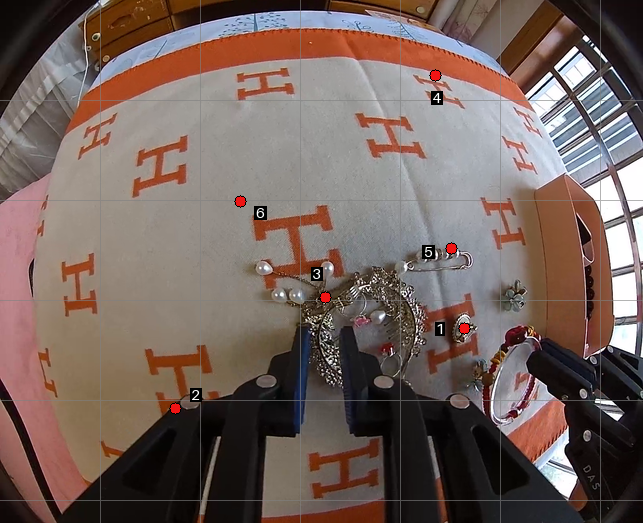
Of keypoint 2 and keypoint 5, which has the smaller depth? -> keypoint 2
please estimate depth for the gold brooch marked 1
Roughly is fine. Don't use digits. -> fourteen centimetres
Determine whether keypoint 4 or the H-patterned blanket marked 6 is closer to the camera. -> the H-patterned blanket marked 6
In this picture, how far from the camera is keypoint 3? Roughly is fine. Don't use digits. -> fourteen centimetres
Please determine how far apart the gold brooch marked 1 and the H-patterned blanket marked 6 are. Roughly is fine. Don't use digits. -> sixteen centimetres
